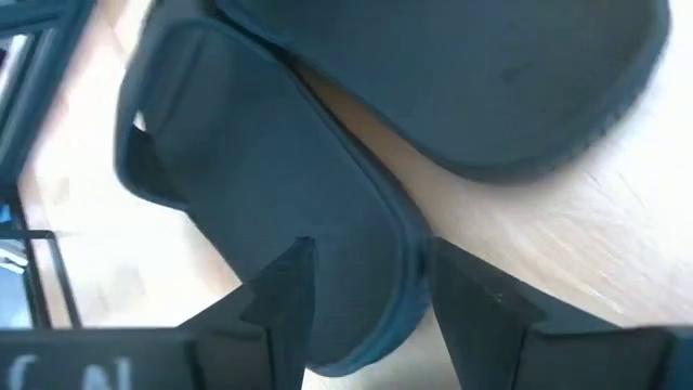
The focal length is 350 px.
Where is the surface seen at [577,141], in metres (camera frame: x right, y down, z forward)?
(0.074, -0.018, 0.112)

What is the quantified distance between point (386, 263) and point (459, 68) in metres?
0.08

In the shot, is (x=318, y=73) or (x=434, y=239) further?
(x=318, y=73)

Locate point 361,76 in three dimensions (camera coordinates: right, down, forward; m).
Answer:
(0.006, -0.052, 0.154)

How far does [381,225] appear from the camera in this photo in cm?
14.2

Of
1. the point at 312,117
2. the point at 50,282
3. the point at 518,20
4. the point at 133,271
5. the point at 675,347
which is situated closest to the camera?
the point at 675,347

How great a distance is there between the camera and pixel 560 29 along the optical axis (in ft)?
0.39

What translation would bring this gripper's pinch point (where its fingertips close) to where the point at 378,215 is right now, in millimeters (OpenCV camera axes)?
(2, -11, 33)

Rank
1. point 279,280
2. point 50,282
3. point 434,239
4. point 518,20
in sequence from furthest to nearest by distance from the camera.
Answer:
point 50,282
point 518,20
point 434,239
point 279,280

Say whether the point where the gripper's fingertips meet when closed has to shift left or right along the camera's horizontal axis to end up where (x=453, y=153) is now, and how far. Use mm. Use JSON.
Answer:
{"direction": "right", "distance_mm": 29}

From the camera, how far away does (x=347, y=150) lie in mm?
152

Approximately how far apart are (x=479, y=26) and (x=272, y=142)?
10.4 centimetres

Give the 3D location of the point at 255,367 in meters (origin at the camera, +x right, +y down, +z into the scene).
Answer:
(-0.012, 0.022, 0.046)

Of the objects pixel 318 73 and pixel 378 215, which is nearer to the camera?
pixel 378 215

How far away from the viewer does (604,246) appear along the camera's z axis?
0.361ft

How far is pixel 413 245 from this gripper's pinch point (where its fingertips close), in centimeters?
2.7

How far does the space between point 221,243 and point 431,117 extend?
4.97 inches

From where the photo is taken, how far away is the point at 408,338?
0.14 metres

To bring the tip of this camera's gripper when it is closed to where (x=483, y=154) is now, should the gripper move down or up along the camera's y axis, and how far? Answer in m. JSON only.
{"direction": "up", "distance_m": 0.033}

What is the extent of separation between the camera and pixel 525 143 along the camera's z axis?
0.12 metres

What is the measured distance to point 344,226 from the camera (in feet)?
0.50

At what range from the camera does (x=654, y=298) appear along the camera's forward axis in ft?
0.34

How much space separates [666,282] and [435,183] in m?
0.08

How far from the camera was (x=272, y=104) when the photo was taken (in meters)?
0.18

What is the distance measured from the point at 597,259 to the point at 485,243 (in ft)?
0.11

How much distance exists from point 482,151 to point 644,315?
0.07 meters

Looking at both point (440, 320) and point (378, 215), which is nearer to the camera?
point (440, 320)
